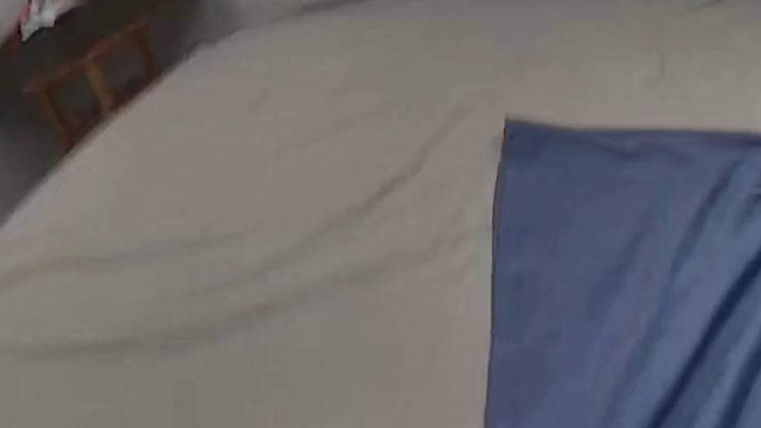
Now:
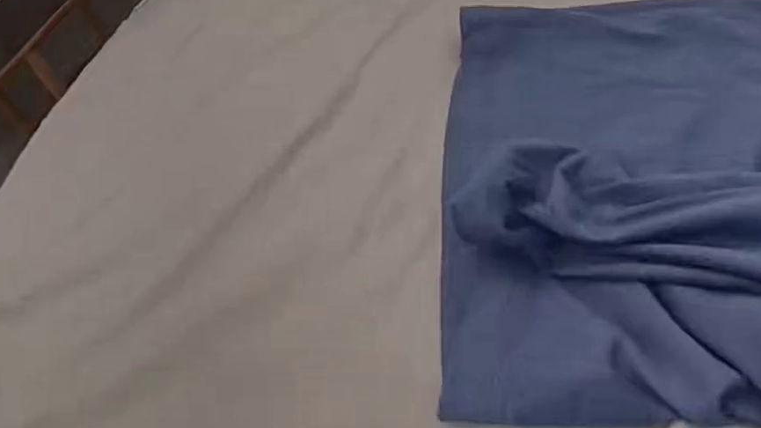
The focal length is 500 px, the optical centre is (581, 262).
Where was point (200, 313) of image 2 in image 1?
[309, 280]
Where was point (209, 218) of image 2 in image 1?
[314, 224]
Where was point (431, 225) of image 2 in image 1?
[486, 247]
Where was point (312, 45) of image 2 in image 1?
[387, 122]
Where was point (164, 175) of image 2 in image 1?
[263, 190]
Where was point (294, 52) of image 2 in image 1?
[372, 124]
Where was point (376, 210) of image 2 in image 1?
[448, 235]
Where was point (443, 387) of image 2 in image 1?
[493, 330]
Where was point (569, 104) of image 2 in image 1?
[575, 189]
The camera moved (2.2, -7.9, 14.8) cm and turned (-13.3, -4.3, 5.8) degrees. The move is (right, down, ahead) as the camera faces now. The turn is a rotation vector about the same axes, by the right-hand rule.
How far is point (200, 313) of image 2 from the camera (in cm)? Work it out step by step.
Match in image 1: (309, 280)
Lens distortion: too large to triangulate
Depth by eye ≈ 22.8 cm
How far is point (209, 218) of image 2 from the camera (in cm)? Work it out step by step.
Match in image 1: (314, 224)
Lens distortion: too large to triangulate
Depth by eye ≈ 26.7 cm
